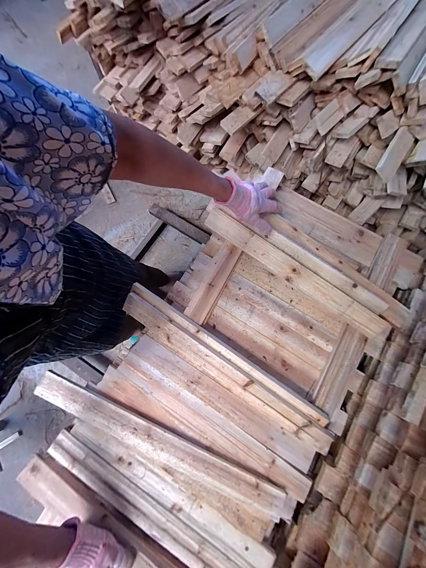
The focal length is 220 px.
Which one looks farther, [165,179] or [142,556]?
[142,556]

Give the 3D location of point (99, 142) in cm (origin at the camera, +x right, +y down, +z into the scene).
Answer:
(-12.1, -15.1, 23.2)

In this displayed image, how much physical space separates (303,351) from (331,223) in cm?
37.2

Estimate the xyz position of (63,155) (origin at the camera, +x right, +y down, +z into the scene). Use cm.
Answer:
(-14.3, -12.3, 20.9)

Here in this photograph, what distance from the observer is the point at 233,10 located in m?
0.645

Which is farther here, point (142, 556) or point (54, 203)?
point (142, 556)

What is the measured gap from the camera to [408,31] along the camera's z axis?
515 millimetres

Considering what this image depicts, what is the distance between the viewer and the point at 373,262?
58.0 centimetres

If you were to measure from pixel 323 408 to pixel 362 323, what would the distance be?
212 millimetres

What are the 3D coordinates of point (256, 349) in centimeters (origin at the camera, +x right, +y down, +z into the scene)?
(10.7, 16.4, 54.4)

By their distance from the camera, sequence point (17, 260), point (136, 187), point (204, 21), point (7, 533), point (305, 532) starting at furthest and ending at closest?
point (136, 187) → point (204, 21) → point (305, 532) → point (7, 533) → point (17, 260)

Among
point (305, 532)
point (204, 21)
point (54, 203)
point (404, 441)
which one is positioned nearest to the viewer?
point (54, 203)

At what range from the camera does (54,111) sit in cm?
18.7

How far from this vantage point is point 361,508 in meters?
0.390

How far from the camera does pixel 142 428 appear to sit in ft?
1.570

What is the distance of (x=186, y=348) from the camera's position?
51.7 cm

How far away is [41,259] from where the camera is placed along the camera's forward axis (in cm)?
22.1

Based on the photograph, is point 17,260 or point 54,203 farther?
point 54,203

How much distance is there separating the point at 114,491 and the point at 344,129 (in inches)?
41.90

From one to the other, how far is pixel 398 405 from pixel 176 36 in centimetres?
111.3

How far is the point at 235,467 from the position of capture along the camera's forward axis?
468 millimetres

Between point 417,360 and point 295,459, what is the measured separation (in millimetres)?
332

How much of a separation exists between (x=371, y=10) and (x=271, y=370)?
3.324ft
